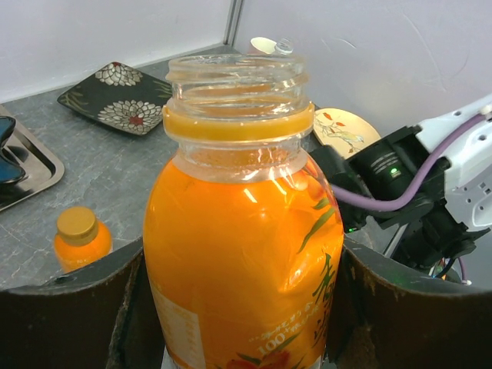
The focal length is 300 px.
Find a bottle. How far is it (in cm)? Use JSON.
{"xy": [242, 254], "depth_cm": 7.5}
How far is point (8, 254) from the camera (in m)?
0.402
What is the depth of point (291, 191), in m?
0.081
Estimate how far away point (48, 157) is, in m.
0.502
